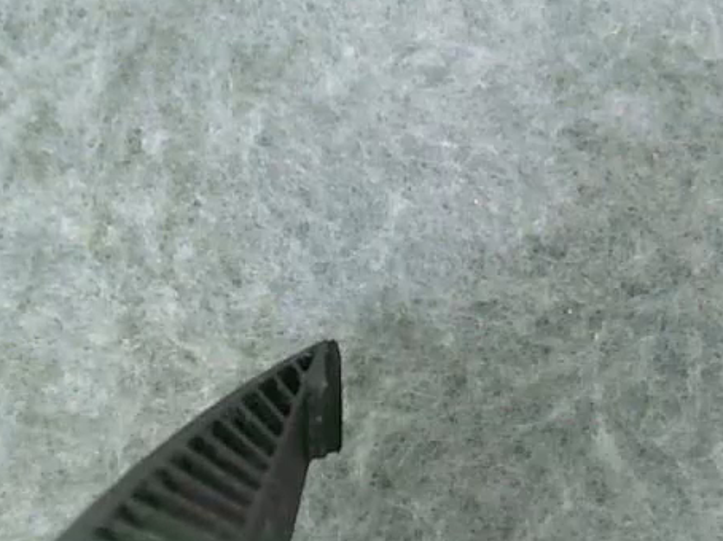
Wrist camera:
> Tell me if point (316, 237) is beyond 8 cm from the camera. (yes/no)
Yes
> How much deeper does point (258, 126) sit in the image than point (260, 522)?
Approximately 6.5 cm.
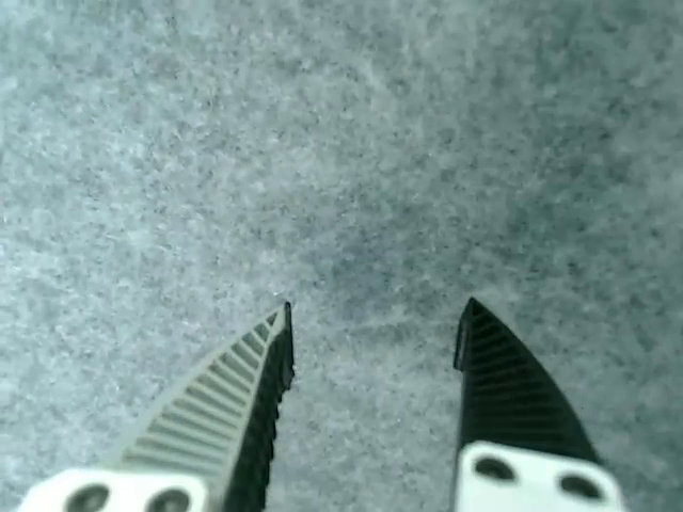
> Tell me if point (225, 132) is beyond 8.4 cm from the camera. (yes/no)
Yes
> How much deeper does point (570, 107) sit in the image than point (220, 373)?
Approximately 3.0 cm.
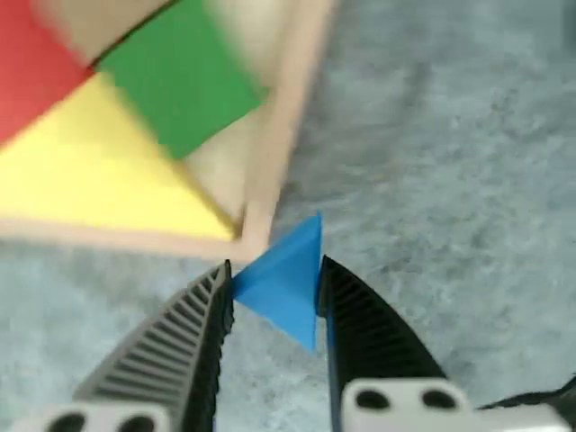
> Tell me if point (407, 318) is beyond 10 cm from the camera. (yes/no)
Yes
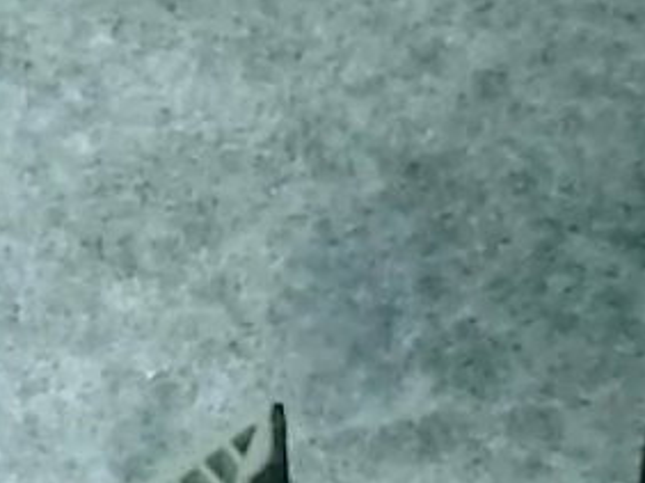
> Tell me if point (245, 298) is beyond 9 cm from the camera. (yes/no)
Yes
